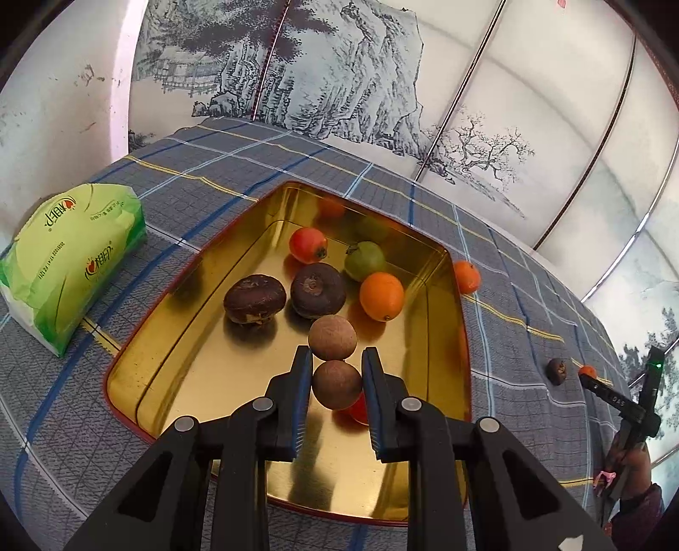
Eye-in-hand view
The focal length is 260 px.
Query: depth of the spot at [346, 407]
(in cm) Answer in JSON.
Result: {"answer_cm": 11}
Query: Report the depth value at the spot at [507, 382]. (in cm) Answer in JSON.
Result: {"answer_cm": 21}
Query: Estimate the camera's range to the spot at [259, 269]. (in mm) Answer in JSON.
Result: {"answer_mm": 207}
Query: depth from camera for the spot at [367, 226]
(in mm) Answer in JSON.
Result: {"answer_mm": 248}
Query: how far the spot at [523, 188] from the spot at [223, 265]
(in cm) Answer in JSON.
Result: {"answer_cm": 82}
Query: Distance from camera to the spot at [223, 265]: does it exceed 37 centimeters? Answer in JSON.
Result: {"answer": false}
